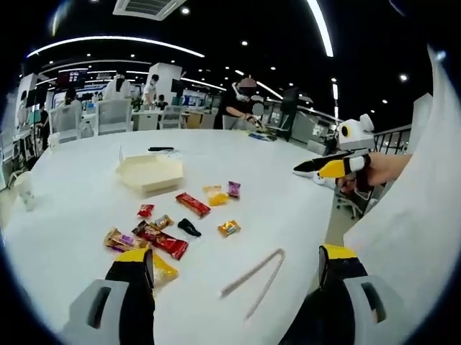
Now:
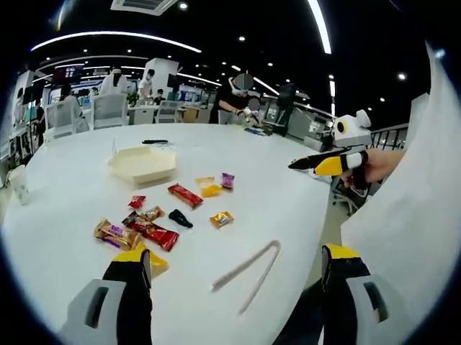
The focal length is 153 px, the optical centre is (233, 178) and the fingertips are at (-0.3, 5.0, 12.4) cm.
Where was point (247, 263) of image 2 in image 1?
[253, 271]
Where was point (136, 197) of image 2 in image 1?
[145, 206]
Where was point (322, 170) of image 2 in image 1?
[326, 173]
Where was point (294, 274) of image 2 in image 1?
[298, 280]
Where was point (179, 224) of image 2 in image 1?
[188, 233]
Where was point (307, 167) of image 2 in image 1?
[312, 169]
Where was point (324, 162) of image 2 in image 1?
[328, 165]
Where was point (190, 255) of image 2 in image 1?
[199, 263]
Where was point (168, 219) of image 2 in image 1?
[177, 228]
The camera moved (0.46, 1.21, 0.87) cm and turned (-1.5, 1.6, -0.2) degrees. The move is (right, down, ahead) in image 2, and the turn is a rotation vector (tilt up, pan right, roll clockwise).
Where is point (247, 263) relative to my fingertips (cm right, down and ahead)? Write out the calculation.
Same point in image 1: (253, 271)
Lens distortion: too large to triangulate
Depth: about 20.8 cm
Right of the camera: about 2.1 cm
Down from the camera: about 13.1 cm
From the fingertips = (right, down, depth) - fingertips = (2.1, 13.1, 20.8) - (-0.3, 5.0, 12.4) = (2.4, 8.1, 8.4) cm
Between the fingers? no
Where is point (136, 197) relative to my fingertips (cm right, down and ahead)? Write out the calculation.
Same point in image 1: (145, 206)
Lens distortion: too large to triangulate
Depth: about 25.8 cm
Right of the camera: about -19.2 cm
Down from the camera: about 3.8 cm
From the fingertips = (right, down, depth) - fingertips = (-19.2, 3.8, 25.8) - (-0.3, 5.0, 12.4) = (-18.9, -1.2, 13.4) cm
Between the fingers? no
